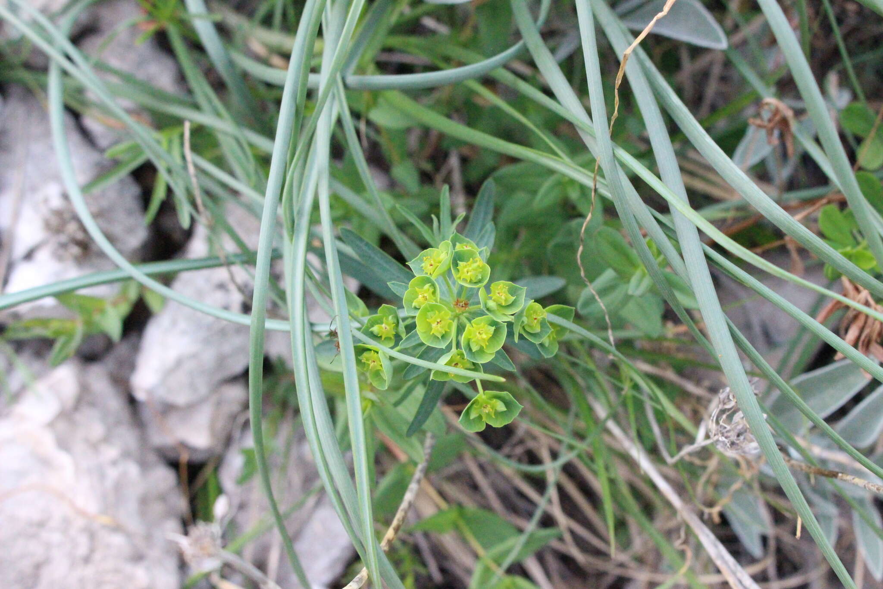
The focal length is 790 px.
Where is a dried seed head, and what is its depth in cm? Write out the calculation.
Location: (731, 427)
Endpoints: (719, 393), (743, 457)
Size in pixels = sqrt((743 - 719)^2 + (457 - 393)^2) = 68 px
True size ≈ 1.8 cm
Distance = focal length * true size / size in pixels = 790 * 1.8 / 68 = 20.9 cm
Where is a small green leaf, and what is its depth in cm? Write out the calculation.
Location: (375, 258)
Endpoints: (340, 231), (406, 281)
Size in pixels = sqrt((406 - 340)^2 + (281 - 231)^2) = 83 px
True size ≈ 2.2 cm
Distance = focal length * true size / size in pixels = 790 * 2.2 / 83 = 20.9 cm
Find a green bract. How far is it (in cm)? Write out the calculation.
Location: (489, 411)
Endpoints: (460, 420), (518, 402)
Size in pixels = sqrt((518 - 460)^2 + (420 - 402)^2) = 61 px
True size ≈ 1.4 cm
Distance = focal length * true size / size in pixels = 790 * 1.4 / 61 = 18.1 cm
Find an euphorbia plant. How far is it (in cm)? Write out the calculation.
Location: (458, 316)
Endpoints: (443, 193), (493, 426)
Size in pixels = sqrt((493 - 443)^2 + (426 - 193)^2) = 238 px
True size ≈ 5.7 cm
Distance = focal length * true size / size in pixels = 790 * 5.7 / 238 = 18.9 cm
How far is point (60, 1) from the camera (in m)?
0.315
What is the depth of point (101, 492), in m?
0.295
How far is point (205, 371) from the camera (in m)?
0.311
